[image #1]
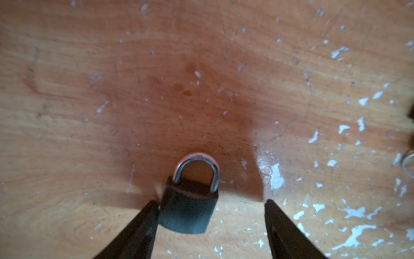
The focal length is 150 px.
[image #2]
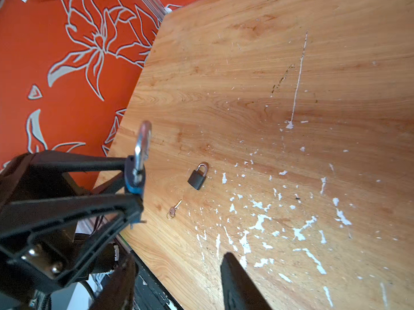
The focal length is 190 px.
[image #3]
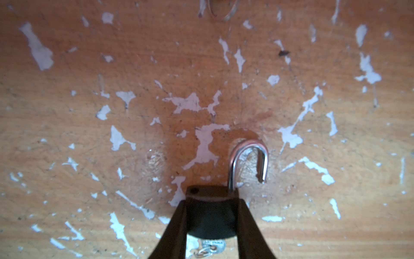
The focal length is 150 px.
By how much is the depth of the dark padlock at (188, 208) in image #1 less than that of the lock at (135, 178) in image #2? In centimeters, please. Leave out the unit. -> 5.3
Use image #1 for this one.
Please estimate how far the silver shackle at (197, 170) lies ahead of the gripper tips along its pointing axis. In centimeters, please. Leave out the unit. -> 0.8
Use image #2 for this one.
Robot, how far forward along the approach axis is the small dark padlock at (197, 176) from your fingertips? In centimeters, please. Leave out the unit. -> 27.3
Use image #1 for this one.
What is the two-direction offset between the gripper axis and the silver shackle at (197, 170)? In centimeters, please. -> 0.8 to the left; 2.3 up
